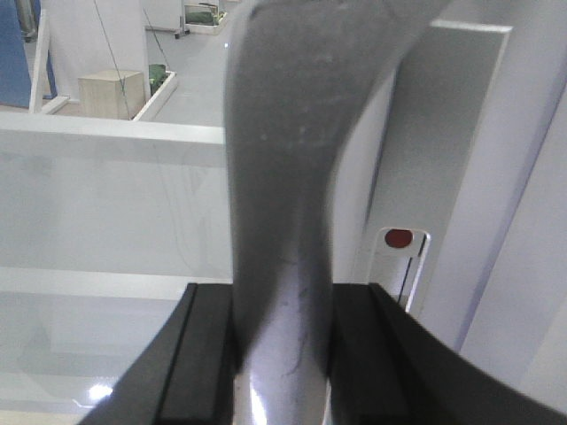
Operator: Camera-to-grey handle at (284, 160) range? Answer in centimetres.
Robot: 7.2 cm
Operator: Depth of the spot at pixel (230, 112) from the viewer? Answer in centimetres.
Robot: 6.9 cm
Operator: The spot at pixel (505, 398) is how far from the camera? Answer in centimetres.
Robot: 6.7 cm
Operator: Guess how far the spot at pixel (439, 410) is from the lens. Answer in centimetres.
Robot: 6.5 cm
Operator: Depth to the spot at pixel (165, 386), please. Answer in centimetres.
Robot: 7.4 cm
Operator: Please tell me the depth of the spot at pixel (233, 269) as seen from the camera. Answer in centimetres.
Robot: 9.2 cm
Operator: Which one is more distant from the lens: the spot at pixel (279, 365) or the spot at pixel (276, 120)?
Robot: the spot at pixel (279, 365)
